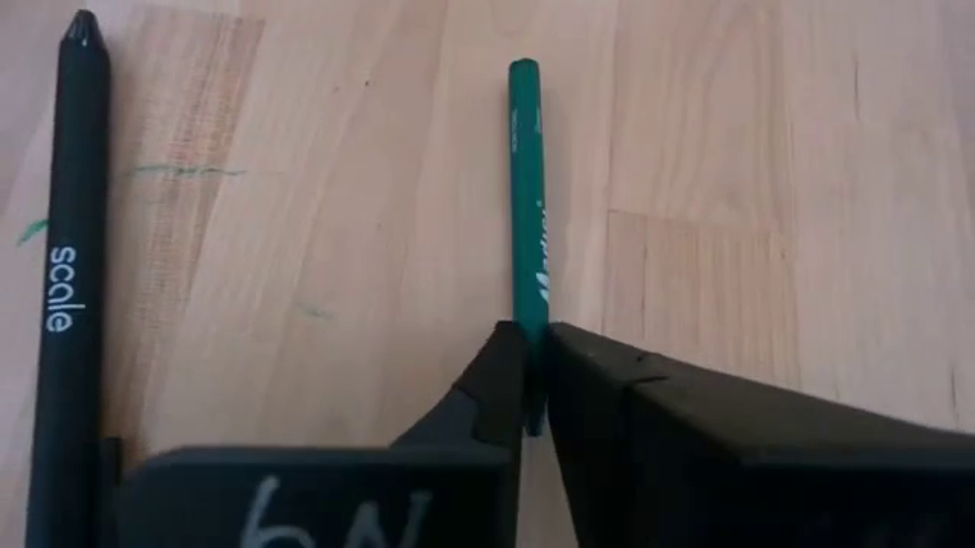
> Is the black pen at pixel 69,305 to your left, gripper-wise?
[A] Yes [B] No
A
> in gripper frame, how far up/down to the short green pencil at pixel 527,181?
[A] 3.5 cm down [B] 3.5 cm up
B
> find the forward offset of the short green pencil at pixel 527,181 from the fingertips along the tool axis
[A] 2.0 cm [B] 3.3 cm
A
